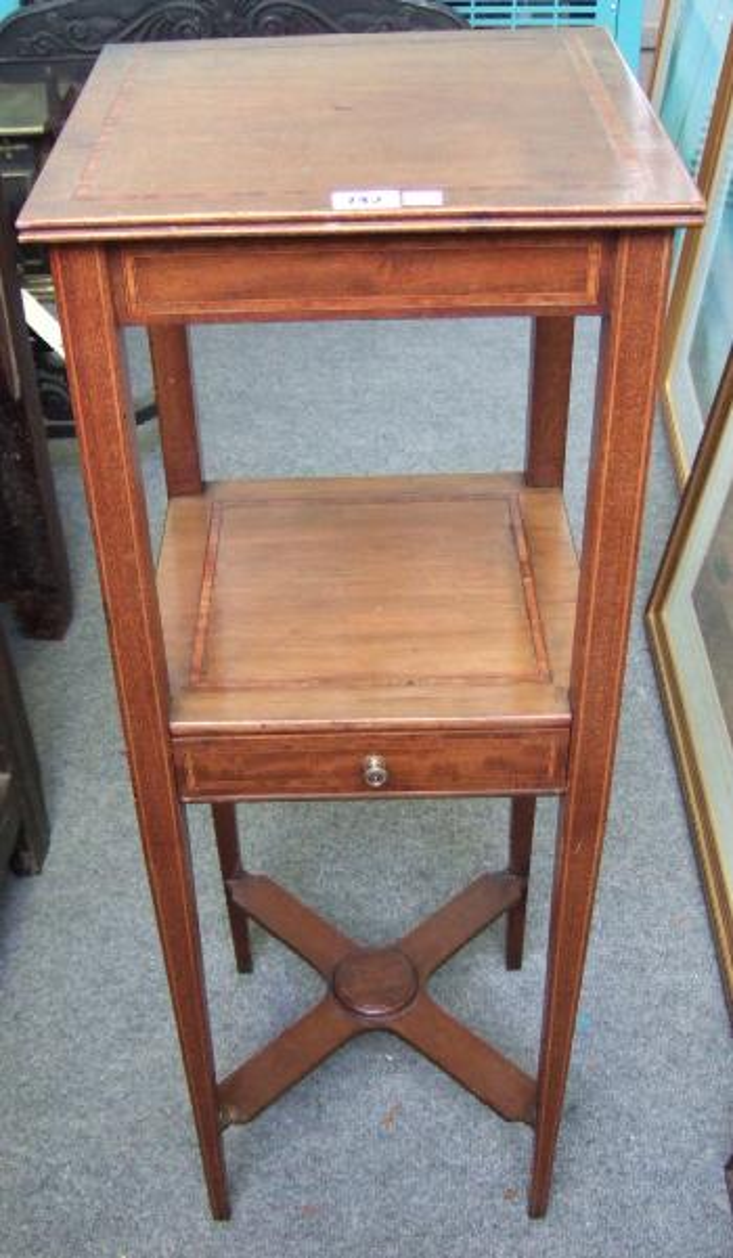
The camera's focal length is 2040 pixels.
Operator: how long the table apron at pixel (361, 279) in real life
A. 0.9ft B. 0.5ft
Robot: A. 0.9ft
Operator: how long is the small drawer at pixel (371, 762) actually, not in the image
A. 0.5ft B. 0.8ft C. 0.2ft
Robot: B. 0.8ft
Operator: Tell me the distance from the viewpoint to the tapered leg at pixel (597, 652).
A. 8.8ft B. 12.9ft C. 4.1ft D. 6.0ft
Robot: C. 4.1ft
